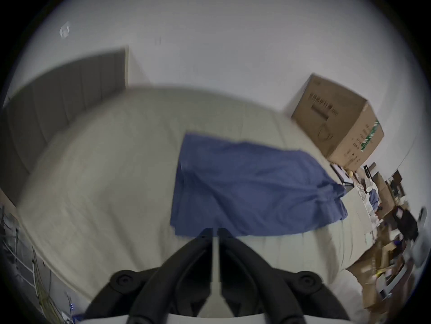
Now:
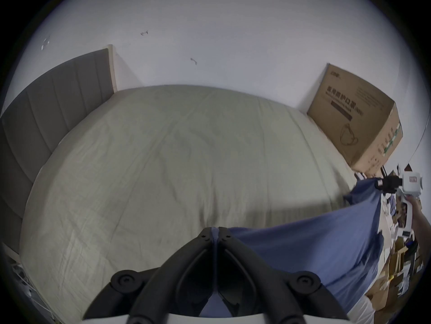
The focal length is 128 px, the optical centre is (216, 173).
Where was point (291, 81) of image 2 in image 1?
[277, 89]
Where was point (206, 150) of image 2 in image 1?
[200, 129]
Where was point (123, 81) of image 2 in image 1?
[134, 79]
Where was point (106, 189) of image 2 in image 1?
[129, 145]
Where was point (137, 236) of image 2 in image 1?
[150, 169]
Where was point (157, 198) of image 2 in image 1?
[167, 150]
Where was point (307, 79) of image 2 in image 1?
[292, 87]
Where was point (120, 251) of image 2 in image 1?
[136, 177]
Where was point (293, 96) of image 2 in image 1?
[278, 101]
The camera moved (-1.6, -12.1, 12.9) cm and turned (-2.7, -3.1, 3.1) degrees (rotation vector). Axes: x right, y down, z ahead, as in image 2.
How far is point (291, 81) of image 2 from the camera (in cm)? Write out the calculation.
In image 1: (277, 89)
Lens distortion: too large to triangulate
Depth by eye ≈ 65.0 cm
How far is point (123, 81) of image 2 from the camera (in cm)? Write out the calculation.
In image 1: (134, 79)
Lens distortion: too large to triangulate
Depth by eye ≈ 59.8 cm
